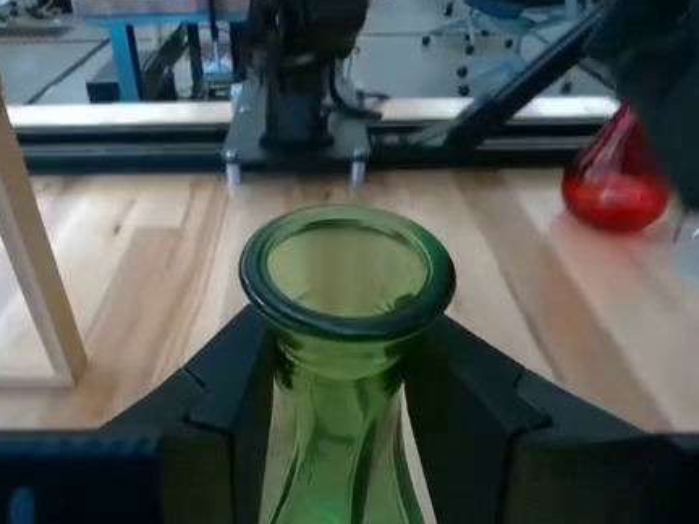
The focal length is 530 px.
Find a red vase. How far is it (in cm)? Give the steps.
Position in the image: (614, 185)
Endpoints: (586, 148), (663, 214)
Size in the image = sqrt((663 - 586)**2 + (214 - 148)**2) = 101 px
Physical size ~ 6.9 cm
Depth = focal length * physical size / size in the image = 530 * 6.9 / 101 = 36.2 cm
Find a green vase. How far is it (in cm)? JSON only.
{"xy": [345, 267], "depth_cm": 10.8}
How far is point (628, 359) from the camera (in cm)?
27.5
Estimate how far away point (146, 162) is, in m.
0.472
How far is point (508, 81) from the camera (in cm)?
43.6
